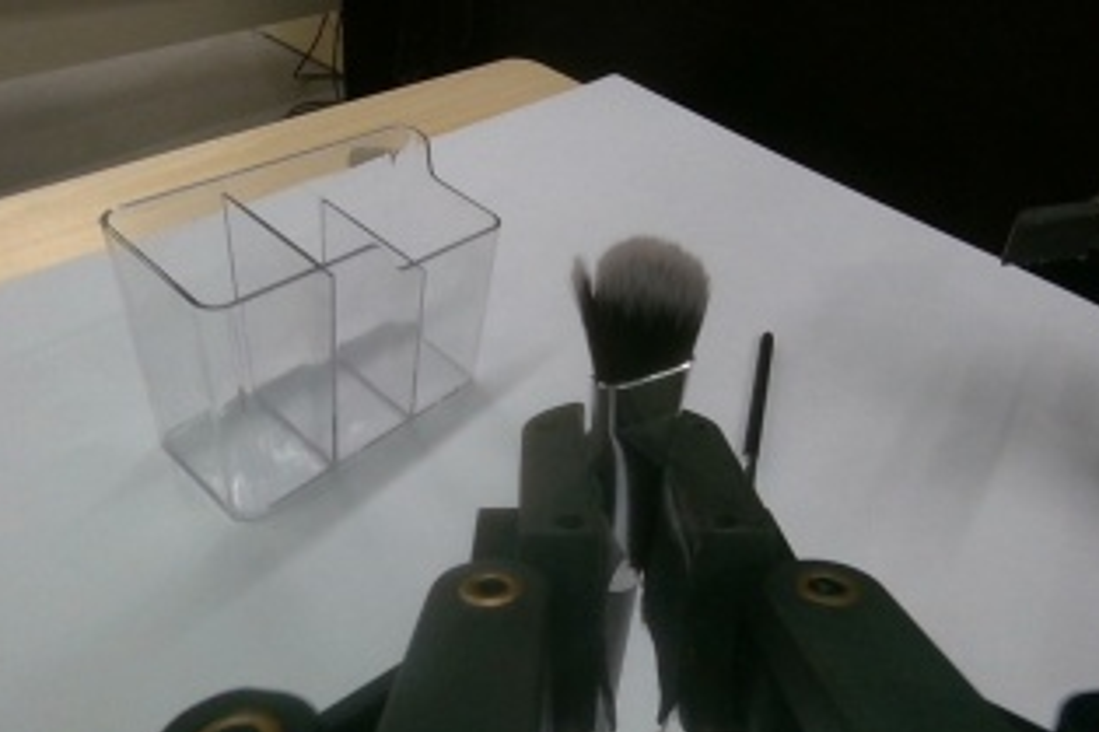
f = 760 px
What's the minimum gripper opening that fits around the organizer?
A: 0.07 meters
B: 0.13 meters
C: 0.26 meters
D: 0.50 meters
B
What's the z-distance of the organizer from the camera?
A: 0.25 meters
B: 0.38 meters
A
